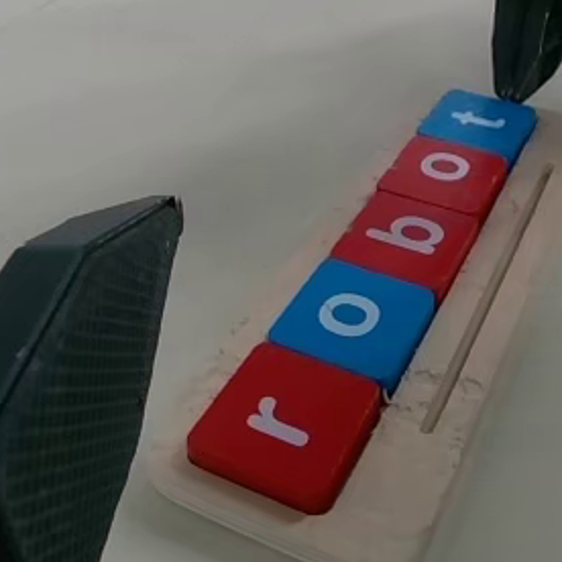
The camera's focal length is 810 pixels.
**Question:** If you slide a sheet of paper up over the printed photo from its bottom edge, which of the red block @ (290, 420) or the blue block @ (359, 318) gets hidden first?
**Answer:** The red block.

**Question:** To tow the pale wooden tray @ (371, 540) toward the nearer side edge of the picture, do you pull it left?
**Answer:** No.

**Question:** Which border of the frame, right or left, lies furthest from the pale wooden tray @ (371, 540)?
**Answer:** Left.

